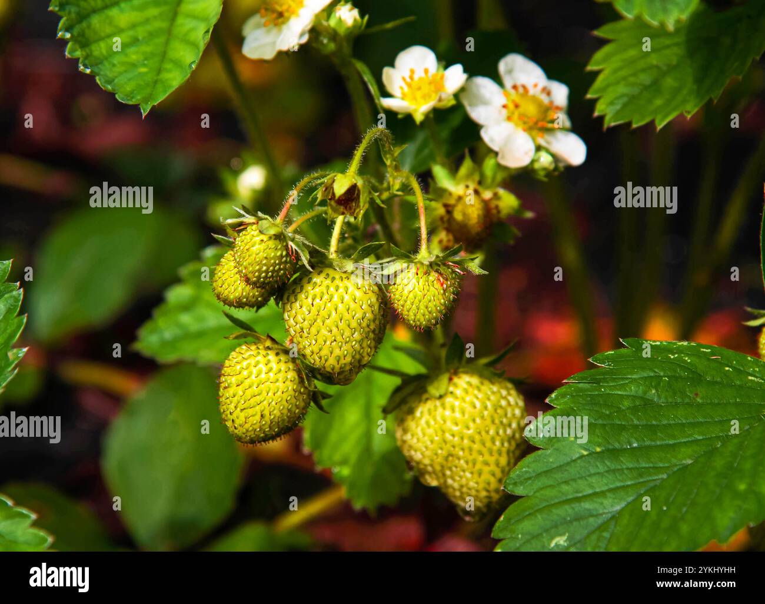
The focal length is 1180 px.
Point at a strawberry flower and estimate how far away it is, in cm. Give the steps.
Location: (522, 114)
Edges: (472, 77), (581, 163)
Size in the image = sqrt((581 - 472)**2 + (163 - 77)**2) = 139 px
Actual size ~ 2.7 cm
Depth = focal length * actual size / size in the image = 1180 * 2.7 / 139 = 22.9 cm
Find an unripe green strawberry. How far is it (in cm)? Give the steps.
Location: (464, 437)
Edges: (463, 515), (466, 368)
Size in the image = sqrt((466 - 463)**2 + (515 - 368)**2) = 147 px
Actual size ~ 2.7 cm
Depth = focal length * actual size / size in the image = 1180 * 2.7 / 147 = 21.7 cm
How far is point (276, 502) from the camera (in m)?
0.314
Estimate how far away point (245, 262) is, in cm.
19.5
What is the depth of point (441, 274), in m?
0.200
